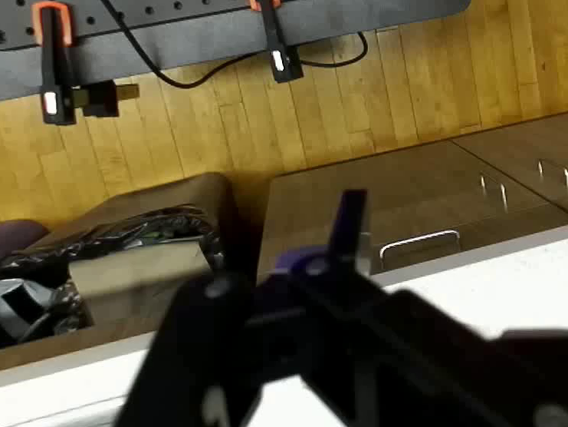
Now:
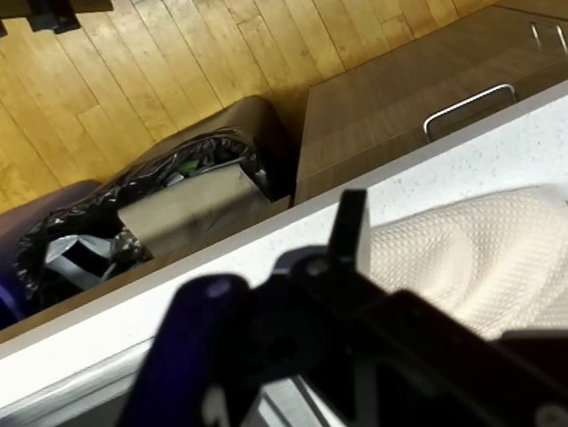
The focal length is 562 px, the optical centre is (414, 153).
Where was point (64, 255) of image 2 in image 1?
[3, 296]
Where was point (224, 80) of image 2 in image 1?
[192, 152]
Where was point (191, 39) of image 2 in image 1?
[172, 110]
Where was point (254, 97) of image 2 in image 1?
[217, 175]
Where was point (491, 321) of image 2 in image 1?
out of view
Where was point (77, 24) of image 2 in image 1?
[116, 114]
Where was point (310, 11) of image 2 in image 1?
[288, 108]
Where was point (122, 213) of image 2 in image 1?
[72, 266]
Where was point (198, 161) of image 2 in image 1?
[161, 232]
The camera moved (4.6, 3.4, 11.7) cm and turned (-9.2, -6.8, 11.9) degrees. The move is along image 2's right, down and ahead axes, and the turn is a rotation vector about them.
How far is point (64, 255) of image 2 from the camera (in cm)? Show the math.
In image 1: (3, 296)
Lens distortion: small
Without the rotation = (3, 296) rotated by (9.2, 6.8, -11.9) degrees = (134, 263)
Parallax in x = 134 - 64 = 70 px
Pixels from centre = 134 - 414 = -280 px
Depth = (focal length * move right - pixels from centre * move ahead) / parallax = (562 * 4.6 - (-280) * 11.7) / 70 = (2585.2 - (-3276)) / 70 = 5861.2 / 70 = 83.7 cm
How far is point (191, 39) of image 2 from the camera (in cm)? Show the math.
In image 1: (172, 110)
Lens distortion: small
Without the rotation = (172, 110) rotated by (9.2, 6.8, -11.9) degrees = (231, 65)
Parallax in x = 231 - 191 = 40 px
Pixels from centre = 231 - 414 = -183 px
Depth = (focal length * move right - pixels from centre * move ahead) / parallax = (562 * 4.6 - (-183) * 11.7) / 40 = (2585.2 - (-2141.1)) / 40 = 4726.3 / 40 = 118.2 cm
